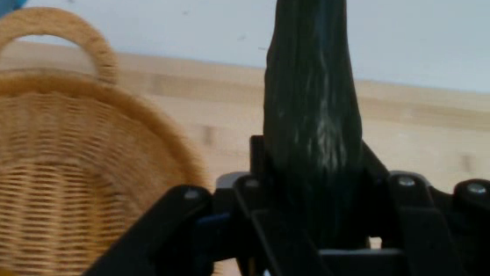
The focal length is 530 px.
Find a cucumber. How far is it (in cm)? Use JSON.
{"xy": [312, 64], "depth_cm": 15.1}
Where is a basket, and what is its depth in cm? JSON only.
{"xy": [41, 154], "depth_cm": 44.6}
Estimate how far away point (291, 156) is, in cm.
14.7
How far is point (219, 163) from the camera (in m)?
0.47
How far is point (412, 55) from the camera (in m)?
0.57
